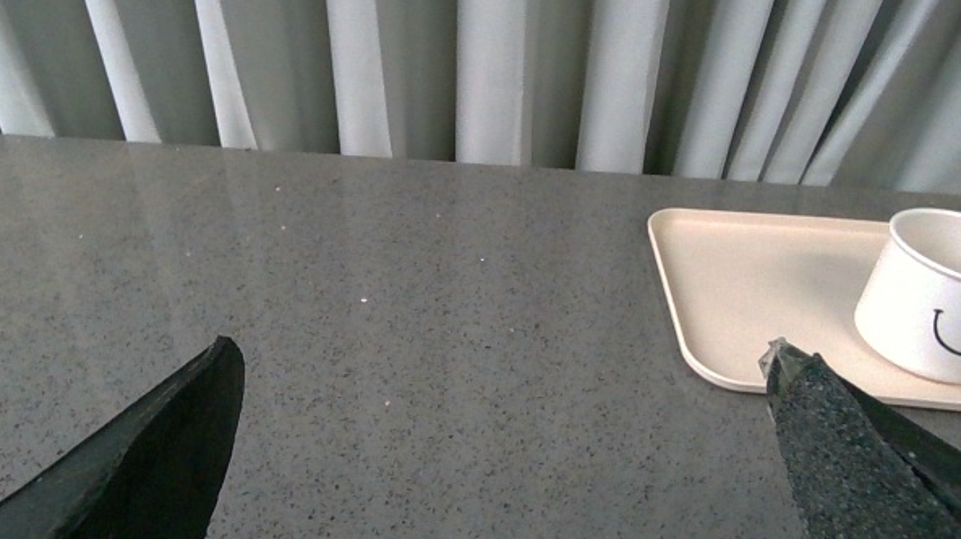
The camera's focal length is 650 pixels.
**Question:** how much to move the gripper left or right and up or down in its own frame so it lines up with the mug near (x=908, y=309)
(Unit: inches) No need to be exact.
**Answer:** The gripper should go 11 inches right and 7 inches down.

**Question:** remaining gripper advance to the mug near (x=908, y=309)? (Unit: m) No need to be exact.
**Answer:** Roughly 0.24 meters ahead of the tips.

